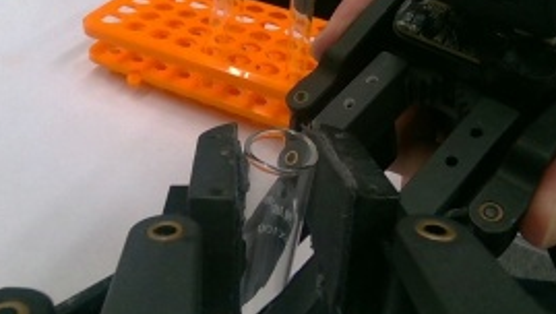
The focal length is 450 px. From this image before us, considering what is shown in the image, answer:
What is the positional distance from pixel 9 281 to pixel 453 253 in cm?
22.8

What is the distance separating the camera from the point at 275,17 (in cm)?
39.7

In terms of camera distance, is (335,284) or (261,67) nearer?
(335,284)

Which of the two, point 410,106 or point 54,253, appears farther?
point 54,253

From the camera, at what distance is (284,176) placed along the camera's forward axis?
0.293 feet

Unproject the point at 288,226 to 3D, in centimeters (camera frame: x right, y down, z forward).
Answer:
(0.2, 1.4, 9.4)

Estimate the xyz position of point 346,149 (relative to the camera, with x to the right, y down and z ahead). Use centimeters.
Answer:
(1.3, -0.1, 9.2)

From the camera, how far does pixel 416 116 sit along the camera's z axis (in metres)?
0.17

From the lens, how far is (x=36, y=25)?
406mm

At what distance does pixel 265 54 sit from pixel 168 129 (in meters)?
0.09

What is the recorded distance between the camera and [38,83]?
0.34m

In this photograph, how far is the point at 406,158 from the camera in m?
0.18

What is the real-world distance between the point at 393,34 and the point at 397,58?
0.037 feet

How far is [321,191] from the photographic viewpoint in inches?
3.58

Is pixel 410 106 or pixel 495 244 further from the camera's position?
pixel 410 106

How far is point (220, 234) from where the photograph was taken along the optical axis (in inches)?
3.08

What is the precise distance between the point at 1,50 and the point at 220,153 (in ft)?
1.22

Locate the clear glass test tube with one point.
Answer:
[265,248]
